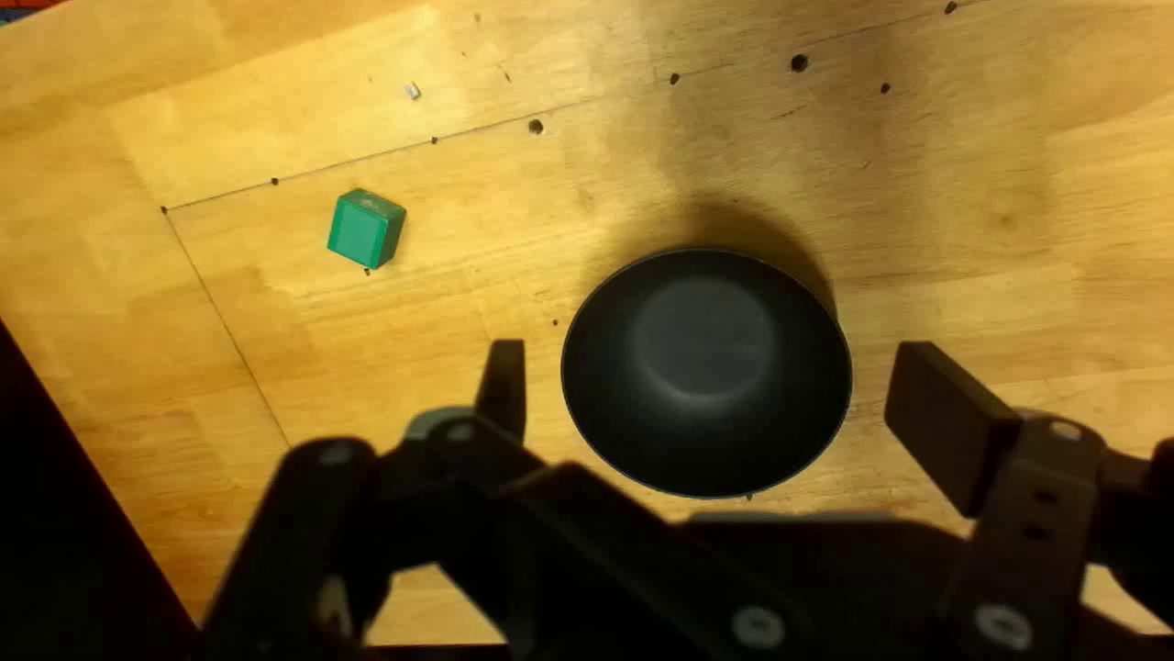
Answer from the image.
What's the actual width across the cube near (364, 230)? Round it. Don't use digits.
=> four centimetres
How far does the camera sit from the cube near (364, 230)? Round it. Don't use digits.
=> forty-three centimetres
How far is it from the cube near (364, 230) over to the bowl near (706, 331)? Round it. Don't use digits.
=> twenty-three centimetres
